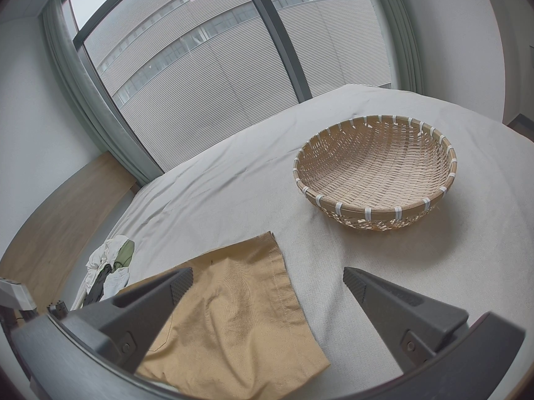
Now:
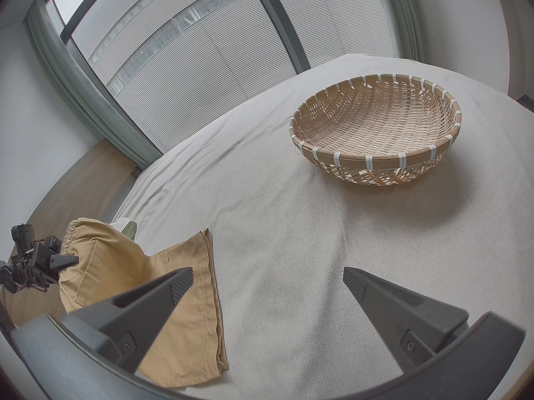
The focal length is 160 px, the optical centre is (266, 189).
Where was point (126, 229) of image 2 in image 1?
[123, 247]
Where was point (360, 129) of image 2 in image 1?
[359, 168]
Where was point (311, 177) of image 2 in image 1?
[312, 217]
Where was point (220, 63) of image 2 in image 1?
[225, 88]
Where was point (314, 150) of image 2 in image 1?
[317, 198]
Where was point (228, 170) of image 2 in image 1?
[230, 201]
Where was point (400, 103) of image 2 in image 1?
[398, 143]
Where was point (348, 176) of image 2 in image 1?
[348, 222]
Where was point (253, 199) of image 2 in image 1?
[255, 234]
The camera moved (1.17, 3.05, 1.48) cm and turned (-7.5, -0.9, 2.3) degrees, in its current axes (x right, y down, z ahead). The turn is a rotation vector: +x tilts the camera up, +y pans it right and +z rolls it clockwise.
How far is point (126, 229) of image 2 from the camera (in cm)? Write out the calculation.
In image 1: (123, 247)
Lens distortion: too large to triangulate
Estimated depth: about 50.7 cm
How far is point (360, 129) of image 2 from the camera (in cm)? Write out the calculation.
In image 1: (359, 168)
Lens distortion: too large to triangulate
Estimated depth: about 28.8 cm
